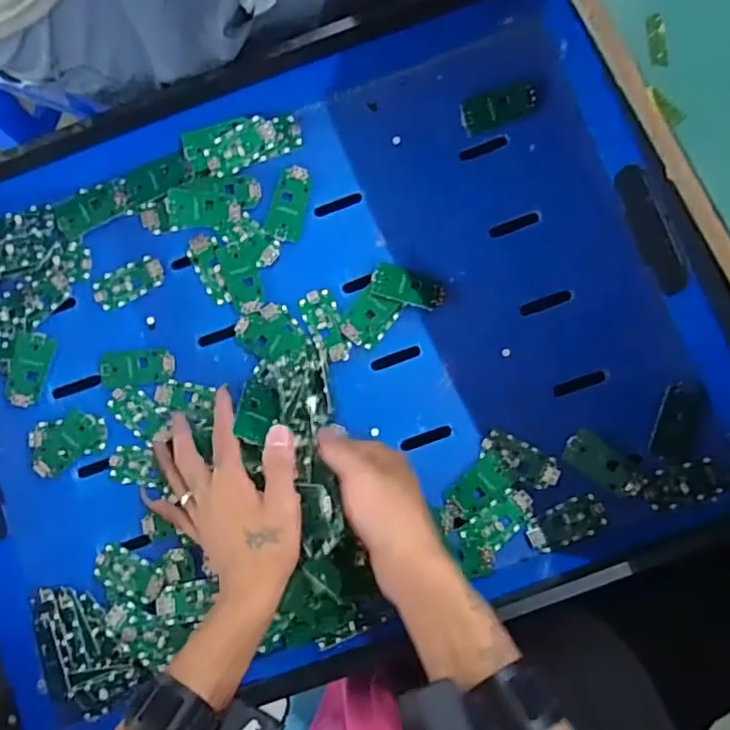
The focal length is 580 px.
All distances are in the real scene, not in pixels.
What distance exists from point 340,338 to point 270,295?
0.073 meters

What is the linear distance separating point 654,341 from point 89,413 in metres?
0.478

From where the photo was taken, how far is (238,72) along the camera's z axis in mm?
463

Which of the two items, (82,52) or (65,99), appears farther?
(65,99)

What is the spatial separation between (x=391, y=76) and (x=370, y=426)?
1.001ft

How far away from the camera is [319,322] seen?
1.672 ft

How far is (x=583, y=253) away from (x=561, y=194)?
0.054 meters

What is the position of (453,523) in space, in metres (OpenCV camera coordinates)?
(0.072, 0.130, 0.478)

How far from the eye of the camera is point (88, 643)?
1.500 ft

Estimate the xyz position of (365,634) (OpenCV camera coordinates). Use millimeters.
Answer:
(0, 207, 443)

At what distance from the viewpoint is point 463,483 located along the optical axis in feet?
1.586

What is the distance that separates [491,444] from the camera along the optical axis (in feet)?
1.598

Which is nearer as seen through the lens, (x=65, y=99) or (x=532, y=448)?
(x=532, y=448)

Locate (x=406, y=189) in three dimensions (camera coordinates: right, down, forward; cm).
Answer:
(3.6, -15.6, 52.3)

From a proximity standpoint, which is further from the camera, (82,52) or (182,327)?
(182,327)

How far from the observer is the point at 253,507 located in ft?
1.336

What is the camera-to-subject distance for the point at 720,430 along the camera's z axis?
1.562 feet

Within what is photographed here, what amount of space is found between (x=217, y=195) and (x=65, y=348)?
0.190m

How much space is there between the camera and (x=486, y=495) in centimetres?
47.9

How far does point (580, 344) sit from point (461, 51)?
27.2 cm

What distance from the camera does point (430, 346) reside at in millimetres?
507
